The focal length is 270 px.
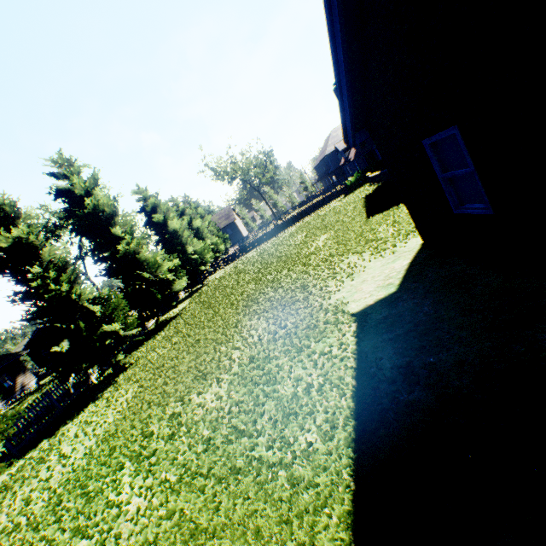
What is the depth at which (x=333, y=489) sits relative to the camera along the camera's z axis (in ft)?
9.43

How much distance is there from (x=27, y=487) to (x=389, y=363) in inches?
404

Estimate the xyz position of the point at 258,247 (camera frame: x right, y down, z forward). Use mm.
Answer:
(-1727, -3088, 33500)

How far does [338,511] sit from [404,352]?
230 centimetres

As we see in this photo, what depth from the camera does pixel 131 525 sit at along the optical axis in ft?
13.1

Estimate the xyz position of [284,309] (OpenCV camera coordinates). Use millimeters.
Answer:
(371, 1167, 8789)

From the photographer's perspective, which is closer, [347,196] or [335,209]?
[335,209]

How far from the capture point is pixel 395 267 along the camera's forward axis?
7.02m

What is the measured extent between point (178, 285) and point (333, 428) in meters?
19.3

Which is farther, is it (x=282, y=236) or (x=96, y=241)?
(x=282, y=236)

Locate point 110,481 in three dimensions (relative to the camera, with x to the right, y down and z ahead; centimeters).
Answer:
(-324, 415, 544)

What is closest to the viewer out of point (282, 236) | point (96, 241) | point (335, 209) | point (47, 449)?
point (47, 449)

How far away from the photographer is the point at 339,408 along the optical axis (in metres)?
3.85

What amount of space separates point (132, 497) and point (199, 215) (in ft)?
147

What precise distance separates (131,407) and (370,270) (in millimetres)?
8383

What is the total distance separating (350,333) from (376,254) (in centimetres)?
388

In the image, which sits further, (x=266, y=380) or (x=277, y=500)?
(x=266, y=380)

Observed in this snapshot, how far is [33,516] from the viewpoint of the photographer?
5836mm

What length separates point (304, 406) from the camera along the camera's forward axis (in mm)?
4285

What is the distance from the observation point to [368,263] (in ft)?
27.3

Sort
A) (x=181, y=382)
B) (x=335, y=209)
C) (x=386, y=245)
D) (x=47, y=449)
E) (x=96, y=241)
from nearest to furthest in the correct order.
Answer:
(x=181, y=382), (x=386, y=245), (x=47, y=449), (x=96, y=241), (x=335, y=209)

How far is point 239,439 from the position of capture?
174 inches

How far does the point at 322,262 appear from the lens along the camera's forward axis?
36.3ft
